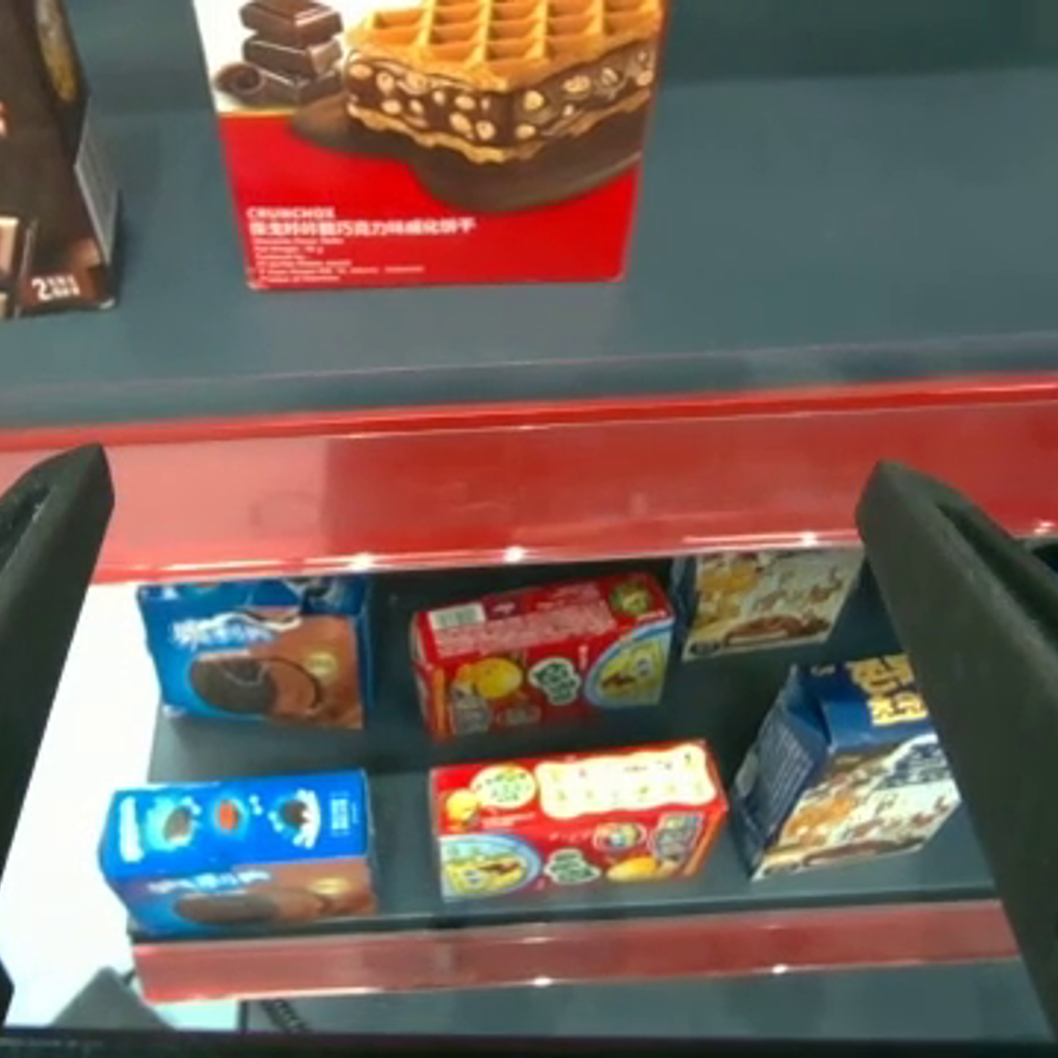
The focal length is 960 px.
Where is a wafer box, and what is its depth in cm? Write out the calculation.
Position in the image: (430, 119)
Endpoints: (224, 144), (642, 144)
Span in pixels = 642 - 224 = 418 px
Real span: about 8.8 cm
Depth = focal length * real span / span in pixels = 960 * 8.8 / 418 = 20.2 cm
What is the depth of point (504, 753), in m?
0.54
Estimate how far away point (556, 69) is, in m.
0.19
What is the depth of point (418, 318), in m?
0.22
